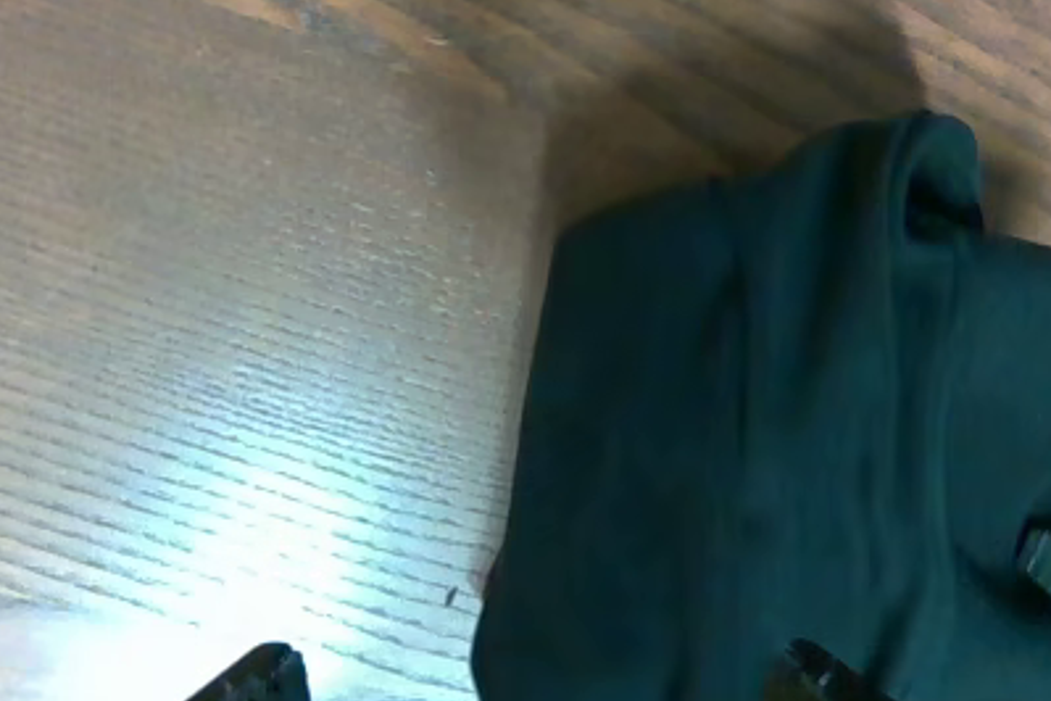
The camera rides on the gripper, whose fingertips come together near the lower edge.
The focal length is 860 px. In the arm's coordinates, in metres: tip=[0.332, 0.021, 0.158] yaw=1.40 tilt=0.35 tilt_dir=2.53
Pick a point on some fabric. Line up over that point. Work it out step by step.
Fabric: pixel (828, 364)
Going straight down, the gripper lands at: (451, 415)
Offset right in the picture ≈ 0.084 m
Offset up in the picture ≈ 0.024 m
Picture right, in the arm's axes = (cos(yaw), sin(yaw)) = (cos(1.40), sin(1.40)) = (0.170, 0.985)
Picture up, in the arm's axes = (-sin(yaw), cos(yaw)) = (-0.985, 0.170)
Move = offset right * picture right + offset up * picture up = 0.084 * (0.170, 0.985) + 0.024 * (-0.985, 0.170) = (-0.009, 0.087) m
Target = tip + move = (0.332, 0.021) + (-0.009, 0.087) = (0.323, 0.108) m
Length of the move = sqrt((-0.009)^2 + 0.087^2) = 0.087 m
Lined up before moving (within 0.02 m)? 0.087 >= 0.02, so no
